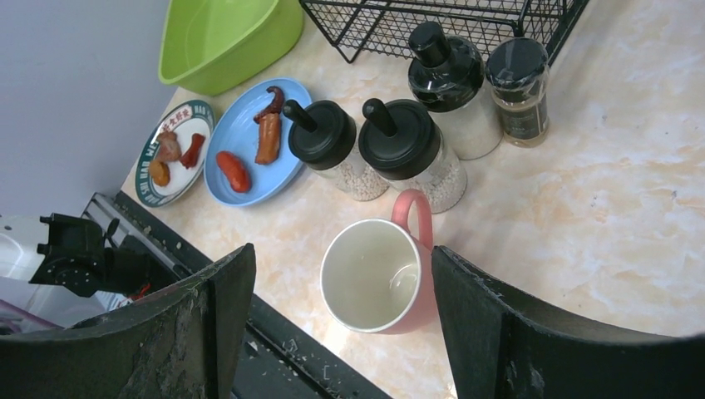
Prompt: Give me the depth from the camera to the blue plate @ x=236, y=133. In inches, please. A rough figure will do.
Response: 22 in

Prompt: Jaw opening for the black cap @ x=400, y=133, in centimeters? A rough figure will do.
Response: 6 cm

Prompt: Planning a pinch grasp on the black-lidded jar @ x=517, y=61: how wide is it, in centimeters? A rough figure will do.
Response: 4 cm

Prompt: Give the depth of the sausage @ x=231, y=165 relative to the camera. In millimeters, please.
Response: 502 mm

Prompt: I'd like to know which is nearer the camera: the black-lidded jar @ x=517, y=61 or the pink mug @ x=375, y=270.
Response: The black-lidded jar

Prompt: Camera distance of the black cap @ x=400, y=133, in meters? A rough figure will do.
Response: 0.27 m

